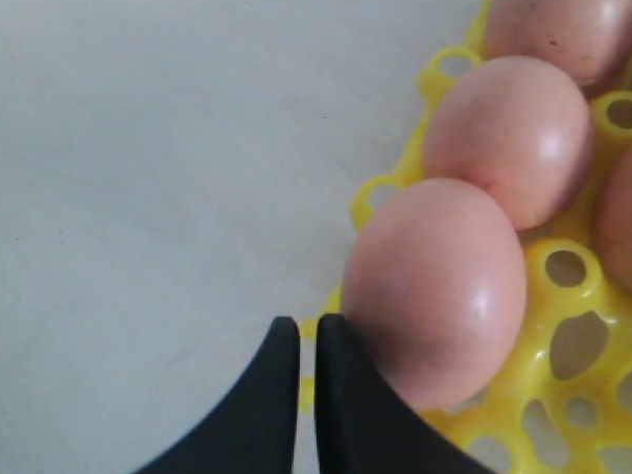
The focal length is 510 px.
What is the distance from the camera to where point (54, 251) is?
19.3cm

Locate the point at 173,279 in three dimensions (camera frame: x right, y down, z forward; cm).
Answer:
(-5.0, 1.5, 18.3)

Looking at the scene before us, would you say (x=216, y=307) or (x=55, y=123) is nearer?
(x=216, y=307)

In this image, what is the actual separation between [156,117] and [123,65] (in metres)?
0.035

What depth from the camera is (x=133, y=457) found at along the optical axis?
16.2 centimetres

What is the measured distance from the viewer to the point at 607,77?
0.147 meters

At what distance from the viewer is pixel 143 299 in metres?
0.182

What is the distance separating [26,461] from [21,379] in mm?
26

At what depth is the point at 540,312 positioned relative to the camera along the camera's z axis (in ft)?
0.408

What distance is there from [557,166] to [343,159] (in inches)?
3.40

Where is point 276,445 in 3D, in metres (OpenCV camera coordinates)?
(-0.005, 0.028, 0.070)

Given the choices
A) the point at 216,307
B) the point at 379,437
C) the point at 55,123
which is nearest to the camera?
the point at 379,437

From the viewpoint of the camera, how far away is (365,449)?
0.069 metres

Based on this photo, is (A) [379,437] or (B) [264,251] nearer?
(A) [379,437]

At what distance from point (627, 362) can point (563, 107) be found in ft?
0.219

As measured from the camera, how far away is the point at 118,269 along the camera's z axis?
0.187 metres

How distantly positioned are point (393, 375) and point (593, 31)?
0.352 feet

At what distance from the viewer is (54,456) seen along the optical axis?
0.164 meters

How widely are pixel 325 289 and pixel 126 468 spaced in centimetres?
8.2

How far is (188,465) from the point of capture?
6.5 centimetres

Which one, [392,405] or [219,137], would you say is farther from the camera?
[219,137]

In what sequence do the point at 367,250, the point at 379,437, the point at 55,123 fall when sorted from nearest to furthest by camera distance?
the point at 379,437, the point at 367,250, the point at 55,123

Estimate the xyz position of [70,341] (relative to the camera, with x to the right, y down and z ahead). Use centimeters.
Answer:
(-8.4, 3.6, 17.8)
